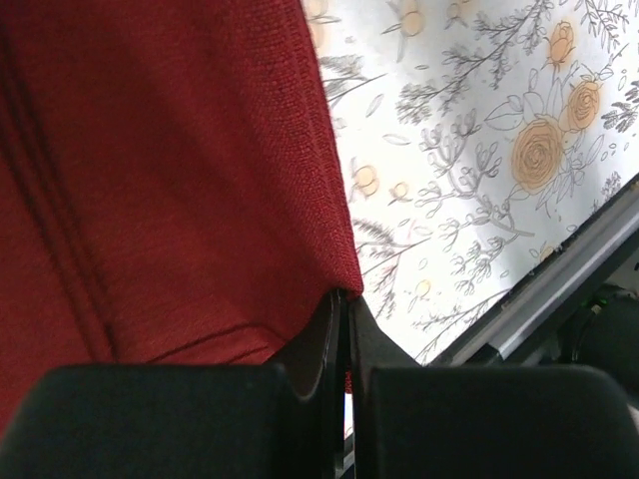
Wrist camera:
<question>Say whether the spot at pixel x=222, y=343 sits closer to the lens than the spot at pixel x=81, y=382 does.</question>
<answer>No.</answer>
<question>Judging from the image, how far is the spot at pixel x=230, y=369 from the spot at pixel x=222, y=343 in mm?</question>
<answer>157 mm.</answer>
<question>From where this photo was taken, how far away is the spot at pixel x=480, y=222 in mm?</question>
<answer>222 mm.</answer>
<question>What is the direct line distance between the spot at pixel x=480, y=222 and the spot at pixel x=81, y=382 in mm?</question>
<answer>215 mm.</answer>
